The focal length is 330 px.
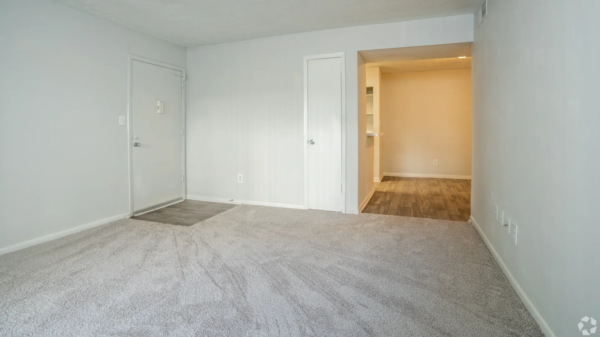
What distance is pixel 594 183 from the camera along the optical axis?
1.18 metres

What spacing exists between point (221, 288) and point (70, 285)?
40.8 inches

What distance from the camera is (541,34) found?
1677mm

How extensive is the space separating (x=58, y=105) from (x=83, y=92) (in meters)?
0.30

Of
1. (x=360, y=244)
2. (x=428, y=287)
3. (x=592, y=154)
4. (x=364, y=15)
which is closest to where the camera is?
(x=592, y=154)

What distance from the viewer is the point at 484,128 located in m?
3.03

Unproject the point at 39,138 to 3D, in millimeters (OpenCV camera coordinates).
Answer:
(-2438, -279, 3043)

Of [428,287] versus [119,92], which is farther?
[119,92]

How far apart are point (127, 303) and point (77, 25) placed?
9.66 feet

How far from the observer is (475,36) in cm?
345

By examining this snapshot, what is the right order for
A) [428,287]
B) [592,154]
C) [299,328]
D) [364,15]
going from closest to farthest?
[592,154], [299,328], [428,287], [364,15]

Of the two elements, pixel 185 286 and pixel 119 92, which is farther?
pixel 119 92

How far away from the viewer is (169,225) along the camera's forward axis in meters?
3.64

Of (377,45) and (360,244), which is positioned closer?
(360,244)

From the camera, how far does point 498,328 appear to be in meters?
1.66

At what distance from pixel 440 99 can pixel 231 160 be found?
197 inches

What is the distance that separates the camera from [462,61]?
6.20 meters

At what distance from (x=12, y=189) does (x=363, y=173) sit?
3785 millimetres

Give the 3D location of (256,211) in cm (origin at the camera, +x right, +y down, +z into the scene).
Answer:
(-56, 56, 422)

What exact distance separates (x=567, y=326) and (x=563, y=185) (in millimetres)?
600

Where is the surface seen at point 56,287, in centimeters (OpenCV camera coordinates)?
(-162, 79, 217)

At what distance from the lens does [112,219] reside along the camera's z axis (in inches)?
150

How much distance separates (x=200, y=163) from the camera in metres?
4.95
